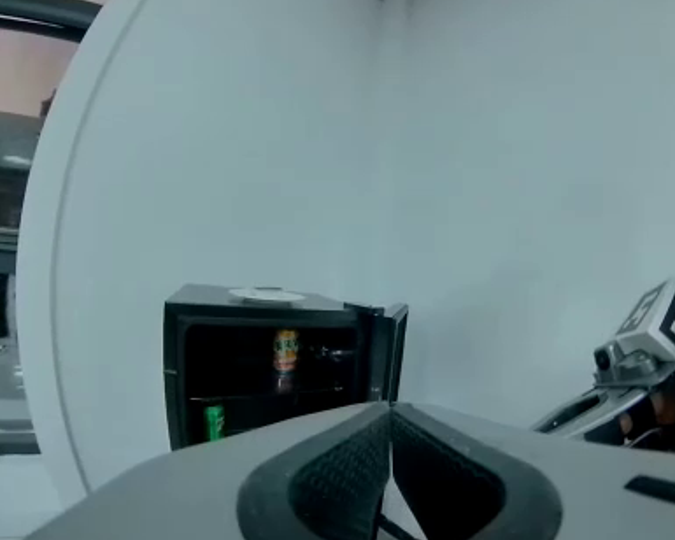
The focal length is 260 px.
From the viewpoint of this photo, the point at (442, 316) is 74.2 cm away.
From the viewpoint of this photo, the point at (297, 335) is 60.9 cm away.
From the viewpoint of this photo, the point at (486, 190) is 68.5 cm away.
From the viewpoint of this photo, the point at (511, 367) is 58.3 cm away.
